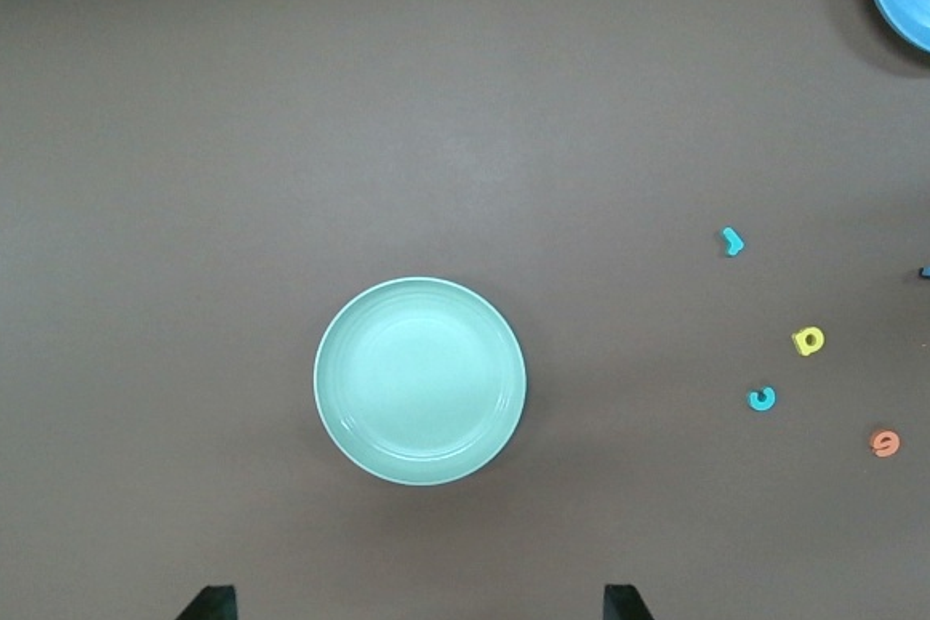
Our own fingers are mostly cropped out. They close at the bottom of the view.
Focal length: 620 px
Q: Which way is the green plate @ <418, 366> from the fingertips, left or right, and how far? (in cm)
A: Estimate: 3.1 cm left.
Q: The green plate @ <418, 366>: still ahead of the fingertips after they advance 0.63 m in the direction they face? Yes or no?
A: No.
